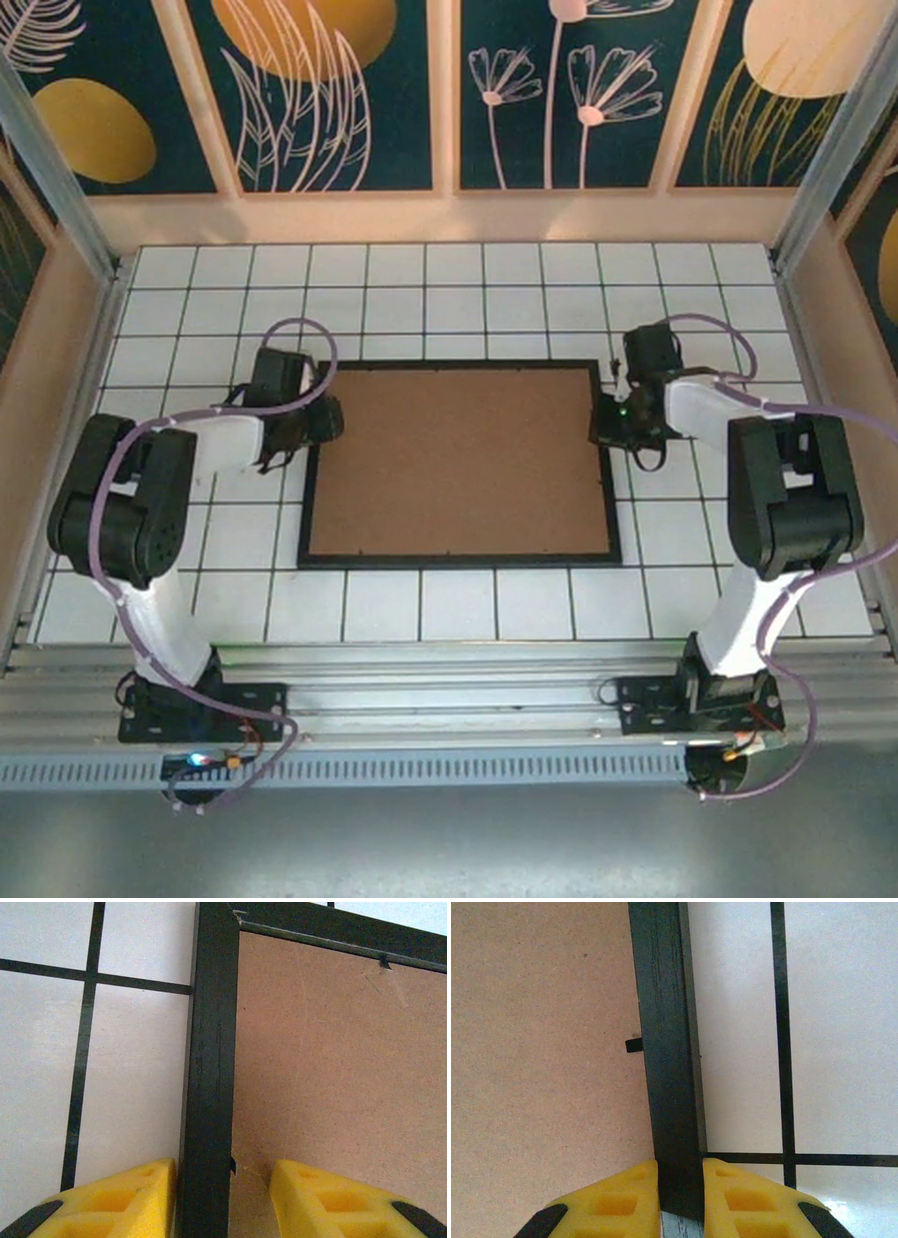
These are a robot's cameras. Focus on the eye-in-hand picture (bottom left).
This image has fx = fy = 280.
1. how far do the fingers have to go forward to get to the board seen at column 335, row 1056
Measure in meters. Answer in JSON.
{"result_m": 0.040}
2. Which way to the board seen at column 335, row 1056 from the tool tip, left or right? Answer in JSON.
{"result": "right"}
